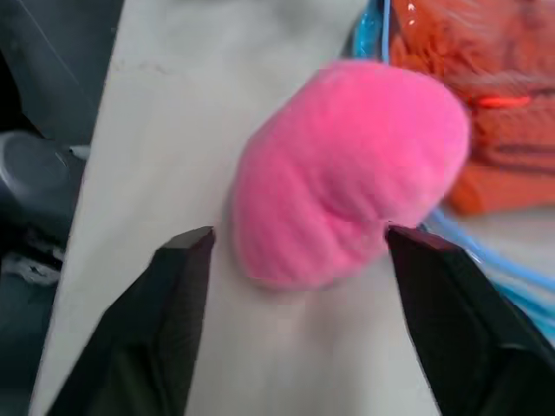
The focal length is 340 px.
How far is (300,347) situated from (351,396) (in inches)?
1.09

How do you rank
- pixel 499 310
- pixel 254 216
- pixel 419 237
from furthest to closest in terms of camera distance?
pixel 254 216
pixel 419 237
pixel 499 310

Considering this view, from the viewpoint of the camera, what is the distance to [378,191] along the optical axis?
0.352 ft

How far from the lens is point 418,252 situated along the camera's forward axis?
83mm

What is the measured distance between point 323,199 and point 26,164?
0.334 m

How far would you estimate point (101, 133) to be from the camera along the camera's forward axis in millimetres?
208

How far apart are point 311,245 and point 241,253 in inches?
1.25

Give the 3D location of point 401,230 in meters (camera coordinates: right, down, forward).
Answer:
(0.036, 0.006, 0.097)

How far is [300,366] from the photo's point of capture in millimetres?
144

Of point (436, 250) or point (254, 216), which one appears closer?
point (436, 250)

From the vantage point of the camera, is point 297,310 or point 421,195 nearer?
point 421,195

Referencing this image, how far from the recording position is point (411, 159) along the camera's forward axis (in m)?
0.107

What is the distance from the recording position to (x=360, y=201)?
11.0 cm

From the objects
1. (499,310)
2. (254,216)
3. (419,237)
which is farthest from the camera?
(254,216)

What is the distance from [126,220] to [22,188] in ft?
0.682

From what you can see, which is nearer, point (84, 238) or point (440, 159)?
point (440, 159)

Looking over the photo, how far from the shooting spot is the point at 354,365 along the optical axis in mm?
143

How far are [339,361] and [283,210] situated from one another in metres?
0.074

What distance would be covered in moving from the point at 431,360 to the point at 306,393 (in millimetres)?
80

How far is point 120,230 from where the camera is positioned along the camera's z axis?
0.181 metres

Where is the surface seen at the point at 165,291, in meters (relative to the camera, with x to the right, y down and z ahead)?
(-0.021, 0.016, 0.067)

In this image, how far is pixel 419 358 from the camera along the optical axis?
79 mm

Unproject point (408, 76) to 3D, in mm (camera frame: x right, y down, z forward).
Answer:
(48, -47, 122)
